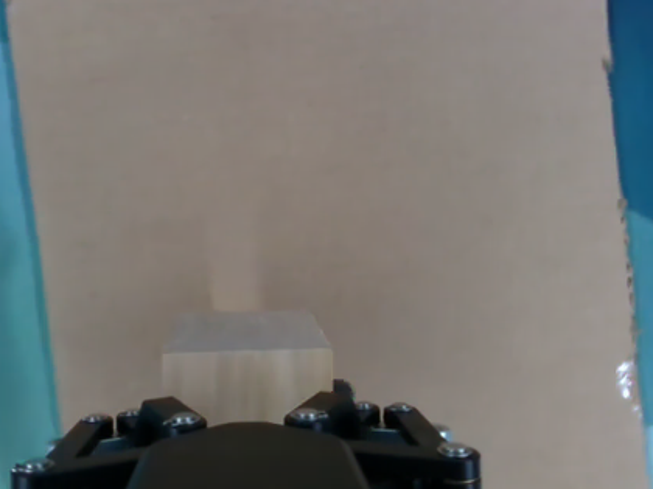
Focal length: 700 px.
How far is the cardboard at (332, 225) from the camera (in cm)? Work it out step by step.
True span: about 27.9 cm
Edge pixels: (43, 250), (616, 201)
Span in the image = sqrt((616 - 43)^2 + (250 - 201)^2) = 575 px
Distance = focal length * true span / span in the image = 700 * 27.9 / 575 = 34.0 cm
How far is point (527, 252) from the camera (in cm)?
34.4
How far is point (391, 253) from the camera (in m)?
0.340
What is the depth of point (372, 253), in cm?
34.0
